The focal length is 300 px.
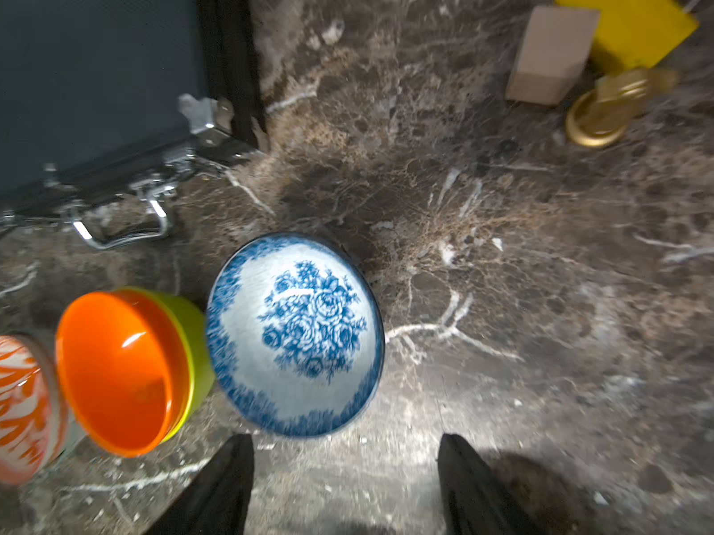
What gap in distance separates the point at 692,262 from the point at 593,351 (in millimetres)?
65

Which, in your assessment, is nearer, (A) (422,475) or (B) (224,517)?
(B) (224,517)

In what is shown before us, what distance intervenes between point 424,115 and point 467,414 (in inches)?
7.42

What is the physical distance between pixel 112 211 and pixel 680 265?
16.92 inches

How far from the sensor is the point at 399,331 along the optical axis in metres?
0.214

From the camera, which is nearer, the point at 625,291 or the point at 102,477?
the point at 625,291

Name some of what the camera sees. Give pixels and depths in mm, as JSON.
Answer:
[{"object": "blocks", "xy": [550, 55], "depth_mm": 157}]

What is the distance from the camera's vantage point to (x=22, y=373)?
0.269 m

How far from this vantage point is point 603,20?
0.536ft

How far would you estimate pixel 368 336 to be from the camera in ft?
0.606

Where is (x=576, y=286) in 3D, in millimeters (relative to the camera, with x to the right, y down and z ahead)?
(130, 10, 186)

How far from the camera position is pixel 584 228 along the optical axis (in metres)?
0.184

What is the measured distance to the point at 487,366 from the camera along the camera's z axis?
7.86 inches

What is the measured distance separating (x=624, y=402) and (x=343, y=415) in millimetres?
165

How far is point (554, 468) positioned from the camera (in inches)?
7.60

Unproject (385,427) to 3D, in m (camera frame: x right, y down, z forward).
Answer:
(0.020, 0.110, 0.220)

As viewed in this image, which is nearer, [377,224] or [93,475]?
[377,224]

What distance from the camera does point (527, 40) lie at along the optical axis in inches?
6.27
